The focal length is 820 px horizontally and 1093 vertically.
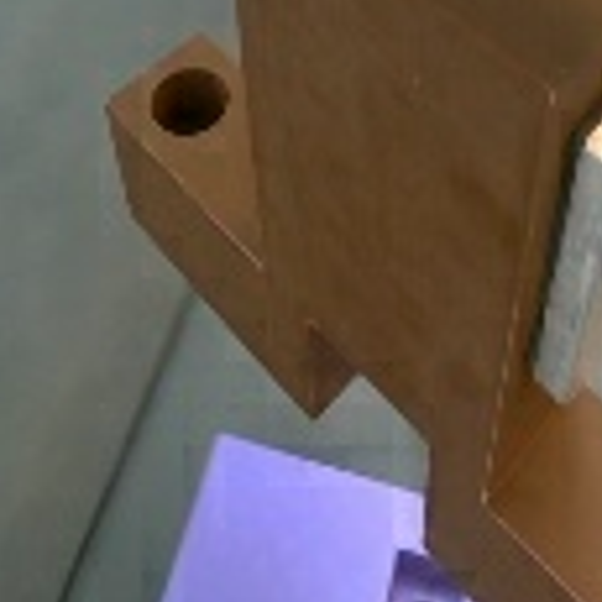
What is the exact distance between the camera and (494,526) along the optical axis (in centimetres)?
15.7

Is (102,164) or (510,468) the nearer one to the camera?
(510,468)

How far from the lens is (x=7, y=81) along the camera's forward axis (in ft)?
1.54

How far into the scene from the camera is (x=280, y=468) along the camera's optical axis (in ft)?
1.32

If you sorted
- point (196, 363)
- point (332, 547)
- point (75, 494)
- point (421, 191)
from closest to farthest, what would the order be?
1. point (421, 191)
2. point (332, 547)
3. point (75, 494)
4. point (196, 363)

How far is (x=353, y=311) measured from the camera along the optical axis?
0.540ft

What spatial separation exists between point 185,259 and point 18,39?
0.30 metres

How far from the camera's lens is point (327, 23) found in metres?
0.13

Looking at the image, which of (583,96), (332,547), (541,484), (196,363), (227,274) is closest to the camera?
(583,96)

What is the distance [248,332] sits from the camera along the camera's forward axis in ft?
0.70

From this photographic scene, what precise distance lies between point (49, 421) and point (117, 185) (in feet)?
0.39

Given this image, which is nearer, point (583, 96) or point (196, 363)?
point (583, 96)

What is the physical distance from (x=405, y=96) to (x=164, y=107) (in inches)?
4.68

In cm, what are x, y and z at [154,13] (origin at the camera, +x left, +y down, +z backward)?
(9.4, -13.9, -55.1)

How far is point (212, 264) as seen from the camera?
21.3 cm

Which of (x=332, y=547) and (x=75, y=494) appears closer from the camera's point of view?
(x=332, y=547)

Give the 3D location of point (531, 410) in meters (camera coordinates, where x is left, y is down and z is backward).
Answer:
(-0.044, 0.016, -0.154)

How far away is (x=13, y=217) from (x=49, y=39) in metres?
0.09

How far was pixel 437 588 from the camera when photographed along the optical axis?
15.11 inches

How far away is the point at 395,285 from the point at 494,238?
30 mm

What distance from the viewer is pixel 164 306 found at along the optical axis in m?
0.51

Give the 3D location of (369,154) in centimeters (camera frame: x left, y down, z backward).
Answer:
(-1.2, -1.8, -13.7)

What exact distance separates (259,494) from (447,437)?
24.9 cm
